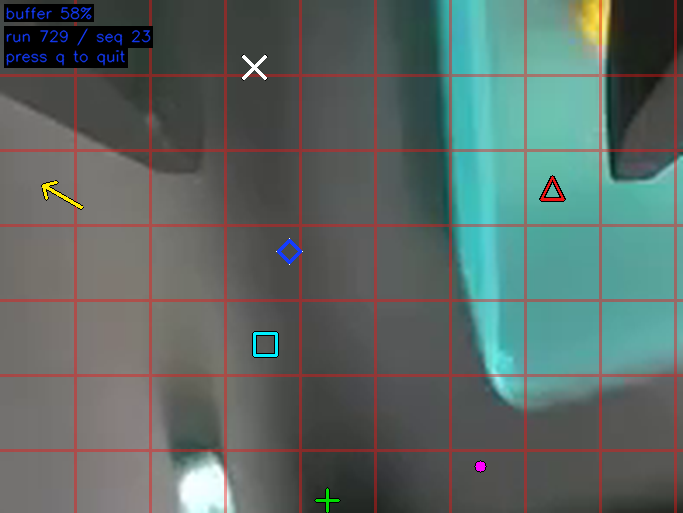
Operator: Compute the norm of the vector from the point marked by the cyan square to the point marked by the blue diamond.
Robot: ~46 mm
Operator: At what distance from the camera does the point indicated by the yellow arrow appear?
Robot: ~399 mm
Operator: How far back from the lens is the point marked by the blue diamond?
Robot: ~435 mm
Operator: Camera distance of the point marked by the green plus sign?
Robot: ~524 mm
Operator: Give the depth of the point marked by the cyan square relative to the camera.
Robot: ~460 mm
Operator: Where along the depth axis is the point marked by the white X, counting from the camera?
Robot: ~387 mm
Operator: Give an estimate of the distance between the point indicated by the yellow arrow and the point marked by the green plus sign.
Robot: ~208 mm
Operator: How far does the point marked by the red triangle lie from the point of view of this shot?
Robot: ~438 mm
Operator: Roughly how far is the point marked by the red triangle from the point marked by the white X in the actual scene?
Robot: ~128 mm
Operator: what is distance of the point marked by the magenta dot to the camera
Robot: ~532 mm
